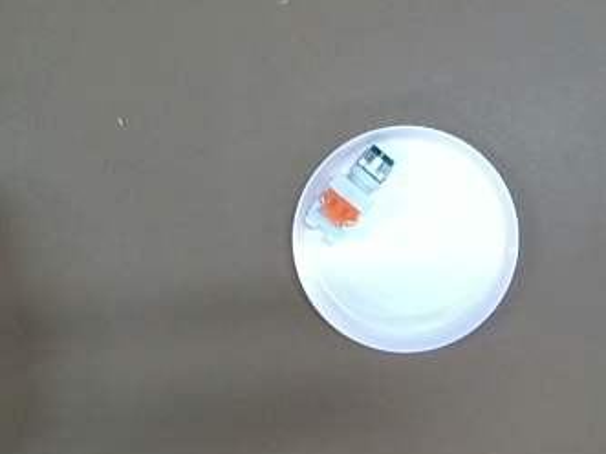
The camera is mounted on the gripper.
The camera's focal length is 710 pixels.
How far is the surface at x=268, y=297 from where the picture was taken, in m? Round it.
0.61 m
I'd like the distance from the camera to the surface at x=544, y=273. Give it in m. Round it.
0.57 m
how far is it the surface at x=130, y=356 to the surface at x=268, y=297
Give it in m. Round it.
0.13 m
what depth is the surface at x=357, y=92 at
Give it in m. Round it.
0.59 m
